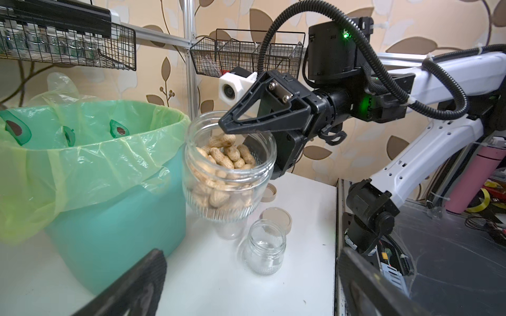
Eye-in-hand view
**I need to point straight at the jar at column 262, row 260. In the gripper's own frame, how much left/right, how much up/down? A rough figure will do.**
Move 2 cm to the right and 23 cm down.

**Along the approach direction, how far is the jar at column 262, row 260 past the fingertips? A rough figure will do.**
Roughly 15 cm.

